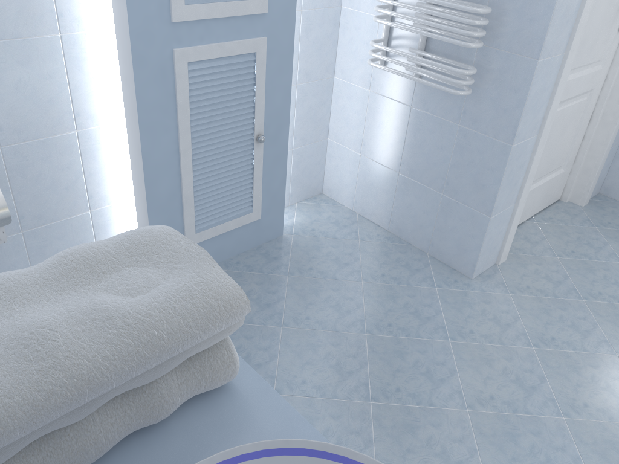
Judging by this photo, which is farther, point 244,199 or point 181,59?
point 244,199

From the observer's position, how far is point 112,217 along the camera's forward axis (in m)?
2.17

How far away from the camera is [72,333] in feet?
1.76

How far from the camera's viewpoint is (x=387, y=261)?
8.32 feet

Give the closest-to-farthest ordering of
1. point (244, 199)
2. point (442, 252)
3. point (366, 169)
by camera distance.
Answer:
point (244, 199) → point (442, 252) → point (366, 169)

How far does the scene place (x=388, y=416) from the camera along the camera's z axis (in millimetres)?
1790

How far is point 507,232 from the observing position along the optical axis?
2493 millimetres

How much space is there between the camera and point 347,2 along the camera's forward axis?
2485 mm

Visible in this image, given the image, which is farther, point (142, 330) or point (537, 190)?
point (537, 190)

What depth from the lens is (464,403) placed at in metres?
1.86

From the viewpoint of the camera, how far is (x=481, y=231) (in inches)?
92.5

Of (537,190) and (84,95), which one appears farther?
(537,190)

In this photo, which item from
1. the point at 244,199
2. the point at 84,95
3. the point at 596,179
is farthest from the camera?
the point at 596,179

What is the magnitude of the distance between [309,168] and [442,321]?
3.68 feet

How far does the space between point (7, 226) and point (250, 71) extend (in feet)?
3.43

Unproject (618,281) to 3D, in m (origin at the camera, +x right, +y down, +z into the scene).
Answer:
(1.47, 0.23, 2.55)

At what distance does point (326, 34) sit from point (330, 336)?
1413 mm

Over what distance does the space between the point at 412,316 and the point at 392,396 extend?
45 cm

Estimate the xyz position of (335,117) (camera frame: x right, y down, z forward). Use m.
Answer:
(0.13, -0.60, 2.79)

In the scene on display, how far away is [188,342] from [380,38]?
6.79 ft

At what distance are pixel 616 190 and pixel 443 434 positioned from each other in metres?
2.26

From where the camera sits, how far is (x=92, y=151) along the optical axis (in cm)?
199

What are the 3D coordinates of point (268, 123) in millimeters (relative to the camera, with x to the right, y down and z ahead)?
(-174, -457, 2259)
